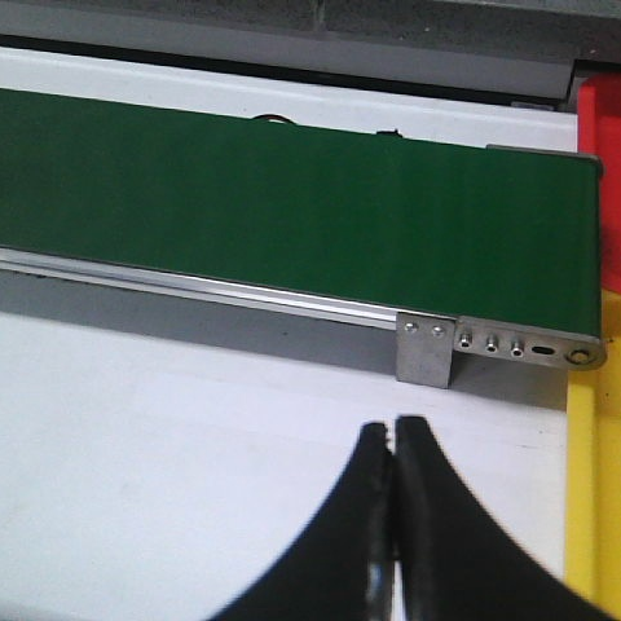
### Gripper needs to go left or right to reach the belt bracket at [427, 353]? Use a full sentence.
Aligning the TCP with the belt bracket at [427, 353] requires a shift to the right.

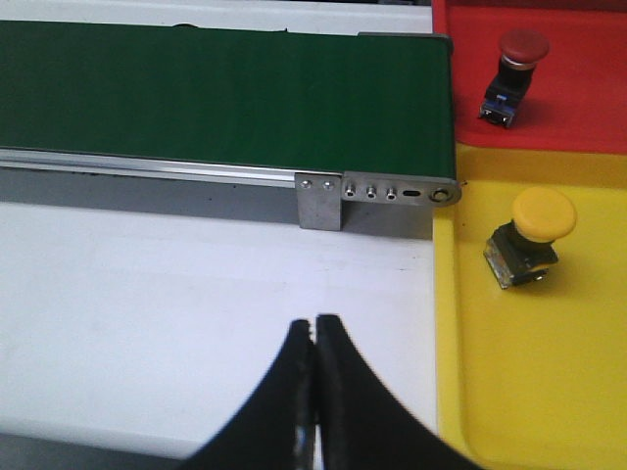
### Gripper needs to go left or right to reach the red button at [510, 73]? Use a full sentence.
Aligning the TCP with the red button at [510, 73] requires a shift to the right.

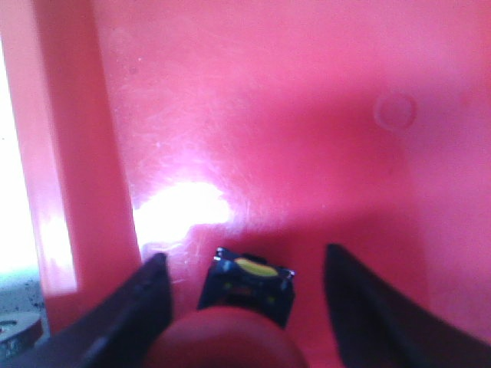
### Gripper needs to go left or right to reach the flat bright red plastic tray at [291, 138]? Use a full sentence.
Aligning the TCP with the flat bright red plastic tray at [291, 138] requires a shift to the right.

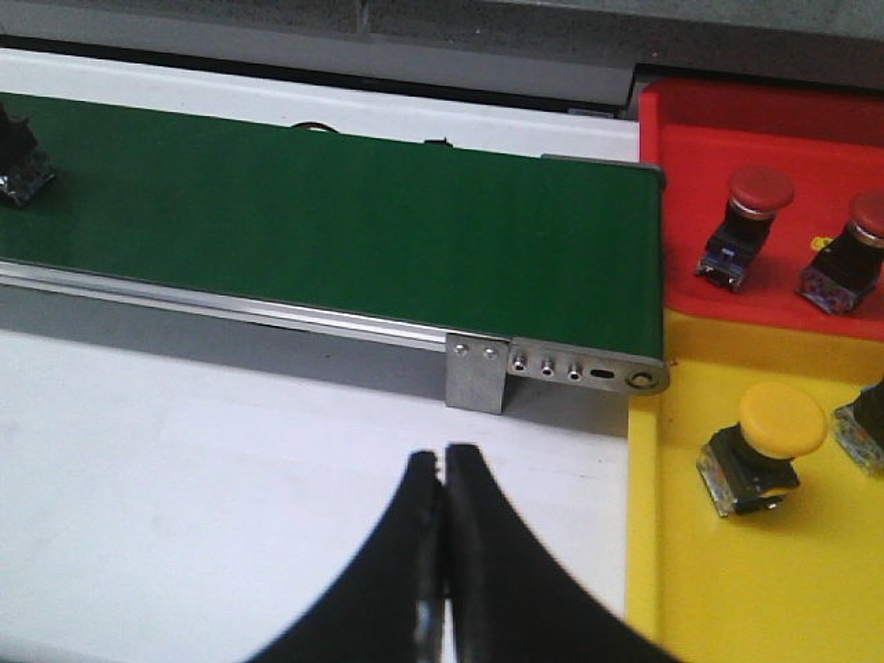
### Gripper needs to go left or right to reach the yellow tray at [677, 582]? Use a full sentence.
Aligning the TCP with the yellow tray at [677, 582] requires a shift to the right.

